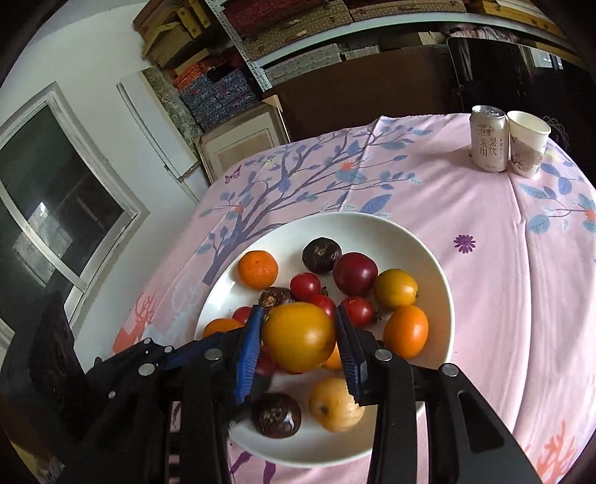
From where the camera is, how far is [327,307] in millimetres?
192

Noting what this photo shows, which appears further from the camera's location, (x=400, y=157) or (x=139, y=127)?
(x=139, y=127)

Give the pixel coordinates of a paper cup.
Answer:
[527,145]

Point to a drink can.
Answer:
(488, 138)

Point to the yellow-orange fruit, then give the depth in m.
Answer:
[298, 337], 0.097 m

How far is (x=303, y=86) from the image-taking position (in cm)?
89.8

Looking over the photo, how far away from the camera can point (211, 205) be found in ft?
1.727

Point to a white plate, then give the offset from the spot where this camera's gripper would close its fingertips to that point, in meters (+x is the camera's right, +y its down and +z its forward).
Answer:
(373, 231), offset (0.075, -0.060, 0.101)

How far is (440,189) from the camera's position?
260mm

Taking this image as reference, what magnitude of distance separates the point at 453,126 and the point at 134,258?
1456 millimetres

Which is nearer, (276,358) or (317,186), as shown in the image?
(276,358)

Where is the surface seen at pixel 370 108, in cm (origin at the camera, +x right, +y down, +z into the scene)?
(32.6, -67.0, 87.0)

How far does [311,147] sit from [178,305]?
0.428 m

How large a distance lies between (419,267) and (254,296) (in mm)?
185

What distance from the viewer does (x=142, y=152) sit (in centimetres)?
103.2

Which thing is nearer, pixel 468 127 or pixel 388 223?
pixel 388 223

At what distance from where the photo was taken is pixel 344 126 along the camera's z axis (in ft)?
3.212

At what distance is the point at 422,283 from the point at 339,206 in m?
0.185

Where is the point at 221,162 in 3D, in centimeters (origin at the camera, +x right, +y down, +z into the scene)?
(-49.2, -57.5, 129.7)

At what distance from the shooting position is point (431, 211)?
0.808 ft

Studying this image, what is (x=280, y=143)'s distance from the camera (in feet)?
3.606
